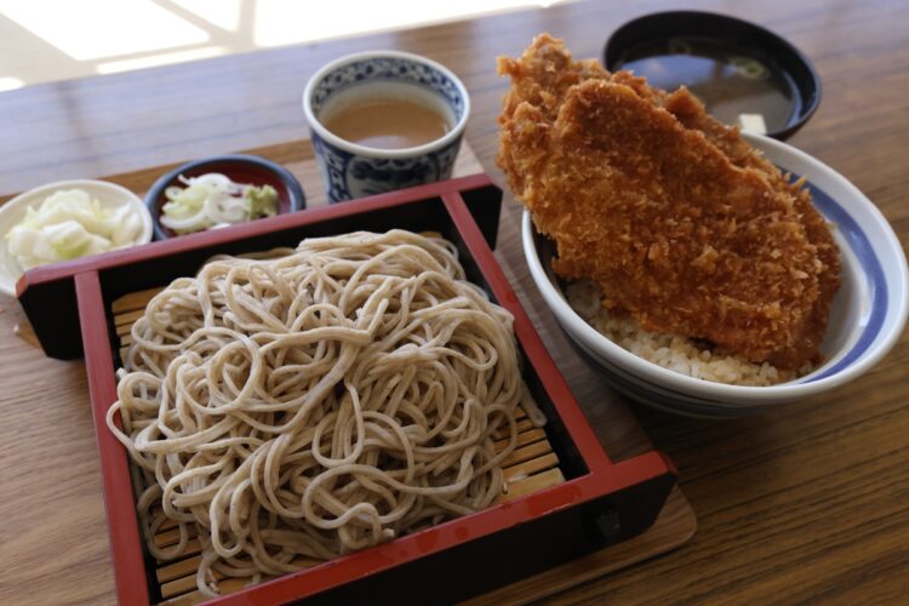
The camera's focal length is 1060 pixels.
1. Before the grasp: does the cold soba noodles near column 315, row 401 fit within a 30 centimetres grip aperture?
Yes
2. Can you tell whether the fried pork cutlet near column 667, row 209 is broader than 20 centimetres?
No
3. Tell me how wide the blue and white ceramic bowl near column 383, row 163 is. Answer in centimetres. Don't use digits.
Eight centimetres
